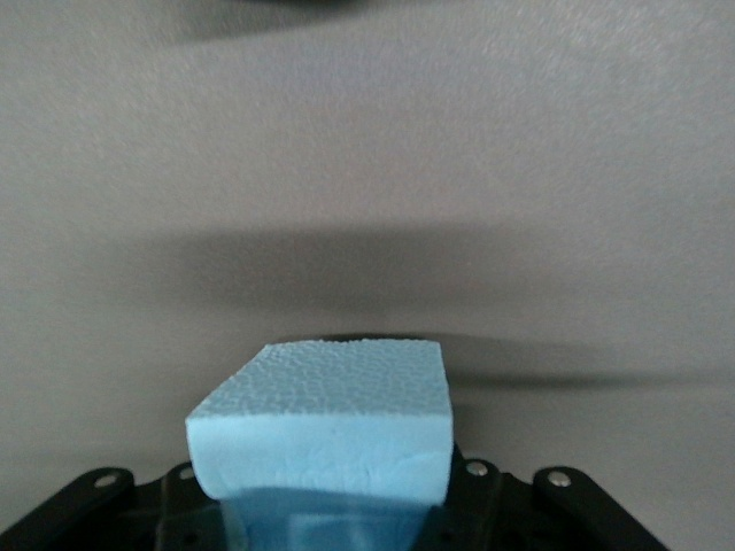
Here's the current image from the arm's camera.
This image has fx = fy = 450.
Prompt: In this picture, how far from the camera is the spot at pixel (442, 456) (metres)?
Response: 0.093

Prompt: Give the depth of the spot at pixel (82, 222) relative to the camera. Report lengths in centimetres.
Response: 17.4

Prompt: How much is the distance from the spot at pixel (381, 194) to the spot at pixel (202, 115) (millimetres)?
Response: 69

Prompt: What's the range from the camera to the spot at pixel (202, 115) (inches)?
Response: 6.1

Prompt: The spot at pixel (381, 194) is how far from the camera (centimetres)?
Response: 15.3

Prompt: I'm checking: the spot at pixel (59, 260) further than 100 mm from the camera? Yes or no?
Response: Yes.

